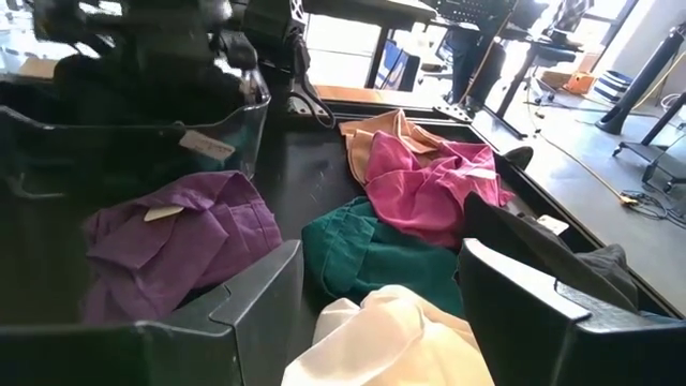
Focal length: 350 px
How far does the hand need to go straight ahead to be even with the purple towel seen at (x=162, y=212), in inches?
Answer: 6.9 in
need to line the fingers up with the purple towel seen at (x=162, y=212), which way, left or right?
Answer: left
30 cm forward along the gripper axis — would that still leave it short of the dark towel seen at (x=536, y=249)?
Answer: no
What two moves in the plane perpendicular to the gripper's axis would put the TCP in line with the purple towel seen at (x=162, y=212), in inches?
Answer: 6.7 in to the left, 2.5 in down
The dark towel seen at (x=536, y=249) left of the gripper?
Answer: no
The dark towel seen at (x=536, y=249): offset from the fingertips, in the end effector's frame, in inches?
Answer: 6.1 in to the right, 3.8 in down, 6.8 in forward
